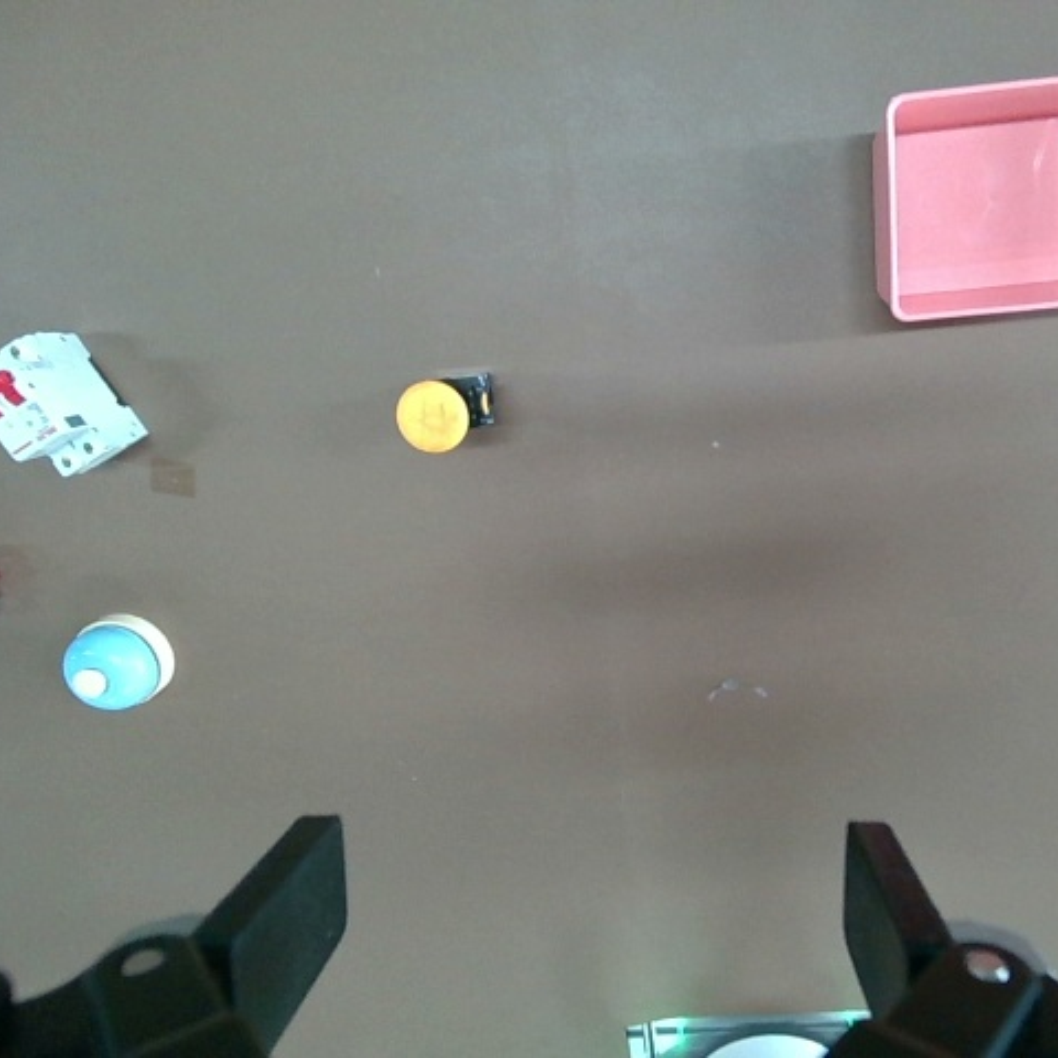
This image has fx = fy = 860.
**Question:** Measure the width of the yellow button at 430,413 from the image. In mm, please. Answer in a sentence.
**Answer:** To fit around the yellow button at 430,413, the fingers should spread 37mm.

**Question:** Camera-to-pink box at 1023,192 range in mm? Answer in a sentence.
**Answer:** The picture puts the pink box at 1023,192 at a depth of 487mm.

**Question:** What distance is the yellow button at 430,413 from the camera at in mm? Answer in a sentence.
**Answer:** The estimated depth of the yellow button at 430,413 from the camera is 456mm.

